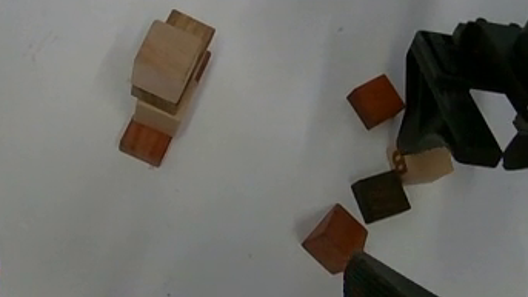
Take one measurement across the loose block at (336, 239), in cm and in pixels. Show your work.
True span ≈ 3.9 cm
Opposite edges: (317, 262), (355, 218)
Span in the image = √((355 - 317)² + (262 - 218)²) = 58 px
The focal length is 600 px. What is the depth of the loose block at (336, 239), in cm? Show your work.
Distance from the camera = focal length × true span / span in the image = 600 × 3.9 / 58 = 40.3 cm
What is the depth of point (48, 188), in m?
0.39
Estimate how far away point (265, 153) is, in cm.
42.1
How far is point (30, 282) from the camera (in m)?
0.37
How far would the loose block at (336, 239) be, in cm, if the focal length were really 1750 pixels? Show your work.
Distance from the camera = focal length × true span / span in the image = 1750 × 3.9 / 58 = 117.7 cm
